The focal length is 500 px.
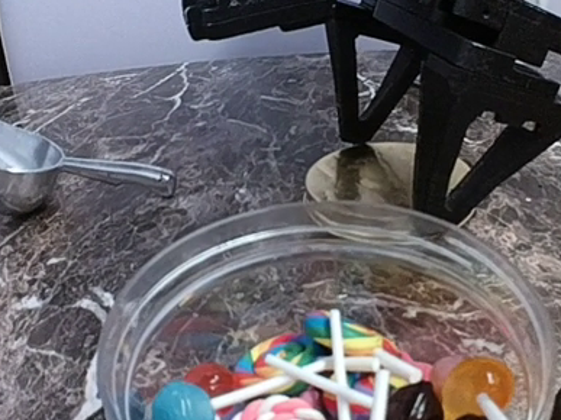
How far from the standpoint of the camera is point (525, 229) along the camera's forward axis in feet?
0.673

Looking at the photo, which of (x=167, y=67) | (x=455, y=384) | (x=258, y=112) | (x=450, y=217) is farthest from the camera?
(x=167, y=67)

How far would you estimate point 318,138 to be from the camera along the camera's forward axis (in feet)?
1.028

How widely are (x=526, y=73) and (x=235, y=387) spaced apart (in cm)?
13.0

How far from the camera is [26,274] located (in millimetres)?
214

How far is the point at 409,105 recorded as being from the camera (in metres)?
0.351

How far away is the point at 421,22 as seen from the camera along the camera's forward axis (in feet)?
0.525

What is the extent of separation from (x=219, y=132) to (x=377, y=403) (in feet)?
0.871

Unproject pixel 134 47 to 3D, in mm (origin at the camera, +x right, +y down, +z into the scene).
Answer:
(-192, -205, 601)

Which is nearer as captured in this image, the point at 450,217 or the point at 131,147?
the point at 450,217

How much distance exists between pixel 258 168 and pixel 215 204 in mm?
42

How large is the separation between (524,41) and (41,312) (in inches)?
8.39

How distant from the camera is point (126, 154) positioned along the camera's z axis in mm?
322

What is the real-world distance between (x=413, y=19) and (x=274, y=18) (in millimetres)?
50

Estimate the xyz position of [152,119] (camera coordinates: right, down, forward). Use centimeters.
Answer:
(-10.0, -6.9, 37.6)

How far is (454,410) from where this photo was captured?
9.8cm

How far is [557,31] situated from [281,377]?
0.478ft

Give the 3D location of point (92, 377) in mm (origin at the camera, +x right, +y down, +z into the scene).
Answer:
(-66, 58, 159)

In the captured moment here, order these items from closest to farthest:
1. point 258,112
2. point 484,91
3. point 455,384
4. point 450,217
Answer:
point 455,384 → point 484,91 → point 450,217 → point 258,112

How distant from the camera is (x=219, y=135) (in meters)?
0.335

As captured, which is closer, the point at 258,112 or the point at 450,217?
the point at 450,217

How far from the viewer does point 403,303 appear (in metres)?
0.176

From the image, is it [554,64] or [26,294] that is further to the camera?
[554,64]
